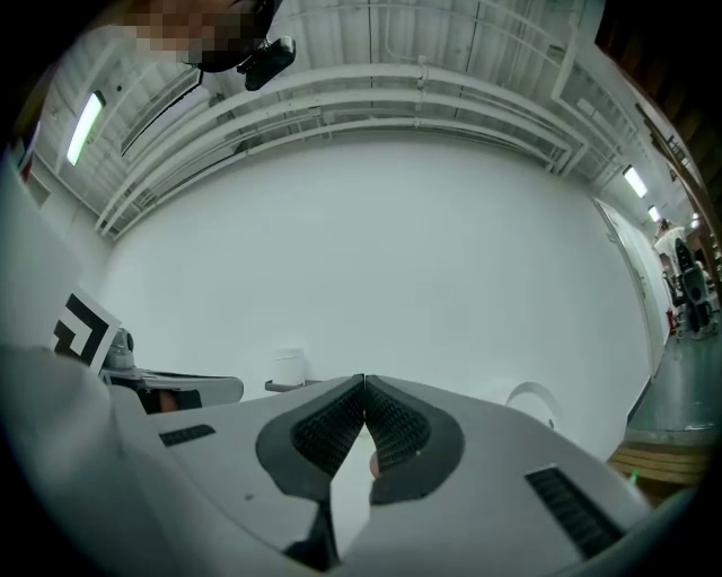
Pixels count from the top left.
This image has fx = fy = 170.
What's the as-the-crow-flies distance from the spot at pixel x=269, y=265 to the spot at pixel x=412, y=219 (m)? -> Close to 0.669 meters.
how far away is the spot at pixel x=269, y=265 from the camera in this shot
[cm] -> It's about 67.3 centimeters away.
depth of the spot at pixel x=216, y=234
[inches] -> That's 30.7 inches.
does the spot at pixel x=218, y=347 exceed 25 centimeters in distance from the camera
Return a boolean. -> true
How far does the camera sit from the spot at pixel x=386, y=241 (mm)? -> It's 691 millimeters away.
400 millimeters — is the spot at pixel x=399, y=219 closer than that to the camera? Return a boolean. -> false
